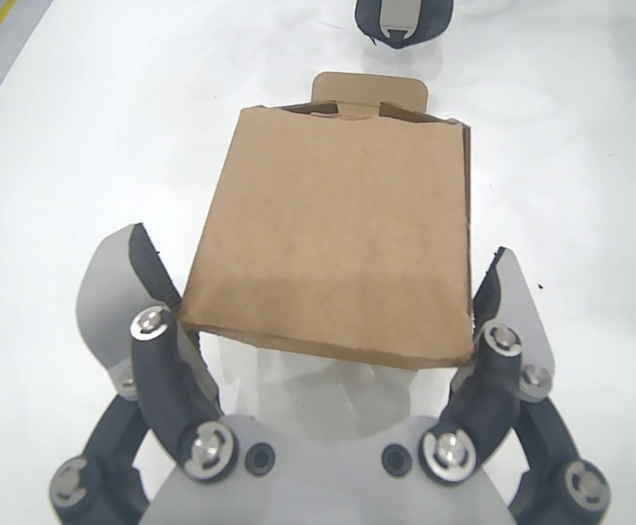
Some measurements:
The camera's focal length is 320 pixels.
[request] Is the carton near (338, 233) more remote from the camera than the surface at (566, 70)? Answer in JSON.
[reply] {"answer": false}
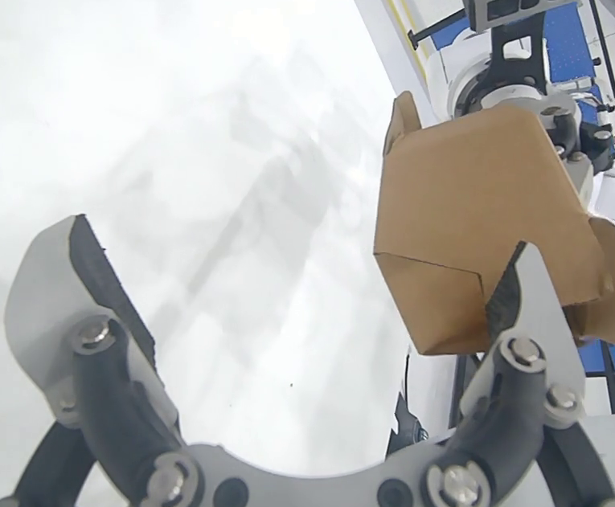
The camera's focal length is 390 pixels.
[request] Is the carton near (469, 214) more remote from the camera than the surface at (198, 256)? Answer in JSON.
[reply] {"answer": false}
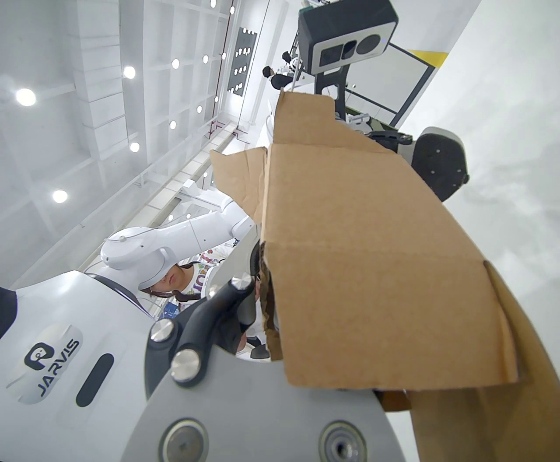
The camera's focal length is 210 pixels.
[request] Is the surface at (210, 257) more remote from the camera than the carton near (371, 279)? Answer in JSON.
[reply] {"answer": true}
